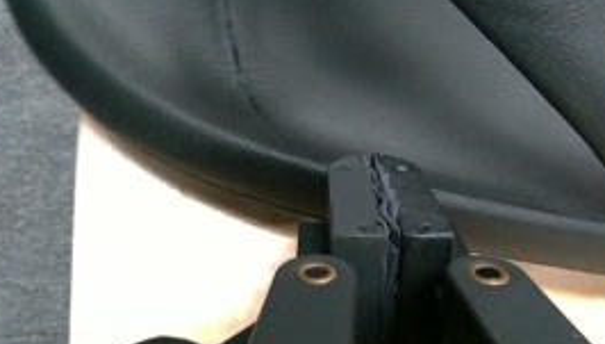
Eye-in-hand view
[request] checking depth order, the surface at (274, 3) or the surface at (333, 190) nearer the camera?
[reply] the surface at (333, 190)
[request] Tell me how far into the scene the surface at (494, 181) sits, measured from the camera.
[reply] 4.8 inches
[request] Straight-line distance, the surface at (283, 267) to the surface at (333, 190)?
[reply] 0.9 inches
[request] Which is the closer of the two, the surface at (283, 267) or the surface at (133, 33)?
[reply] the surface at (283, 267)
